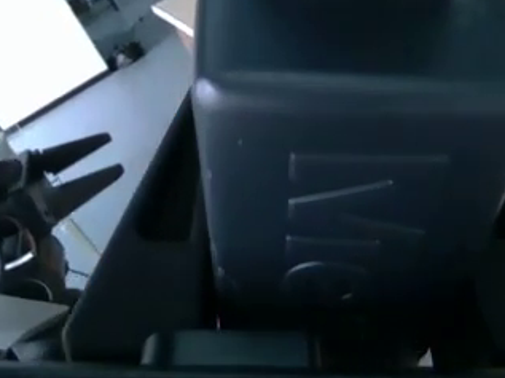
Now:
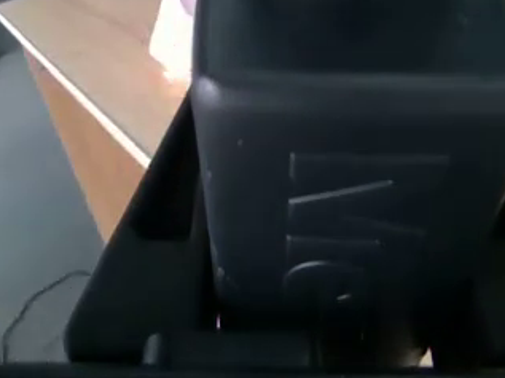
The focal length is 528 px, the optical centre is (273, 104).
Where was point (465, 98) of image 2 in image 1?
on the gripper
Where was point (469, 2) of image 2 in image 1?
on the gripper
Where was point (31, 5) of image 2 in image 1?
out of view
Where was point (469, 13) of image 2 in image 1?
on the gripper
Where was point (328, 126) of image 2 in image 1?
on the gripper
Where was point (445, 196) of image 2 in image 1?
on the gripper
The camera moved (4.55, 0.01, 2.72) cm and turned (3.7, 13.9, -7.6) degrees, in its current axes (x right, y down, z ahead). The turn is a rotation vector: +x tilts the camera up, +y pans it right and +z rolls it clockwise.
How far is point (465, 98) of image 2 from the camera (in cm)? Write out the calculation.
Match in image 1: it moves with the camera, so can't triangulate
Estimated depth ≈ 5.3 cm
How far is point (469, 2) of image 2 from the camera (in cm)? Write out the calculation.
Match in image 1: it moves with the camera, so can't triangulate
Estimated depth ≈ 6.2 cm
